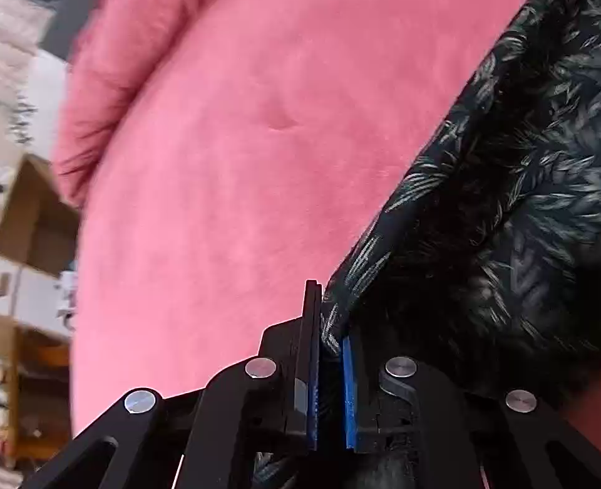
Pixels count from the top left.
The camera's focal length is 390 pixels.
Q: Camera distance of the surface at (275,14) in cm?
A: 39.2 centimeters or so.
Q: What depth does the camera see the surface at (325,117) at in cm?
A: About 26.8 centimeters from the camera.
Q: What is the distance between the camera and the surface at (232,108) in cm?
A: Depth: 37.8 centimeters.
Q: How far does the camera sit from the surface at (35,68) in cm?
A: The surface at (35,68) sits about 122.9 centimeters away.
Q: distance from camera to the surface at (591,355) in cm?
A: Close to 10.0 centimeters.
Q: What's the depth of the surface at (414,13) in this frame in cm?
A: 23.3 centimeters from the camera.
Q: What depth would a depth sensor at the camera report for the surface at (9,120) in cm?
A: It's about 140.7 centimeters away.
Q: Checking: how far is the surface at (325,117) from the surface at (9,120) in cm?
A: roughly 189.2 centimeters
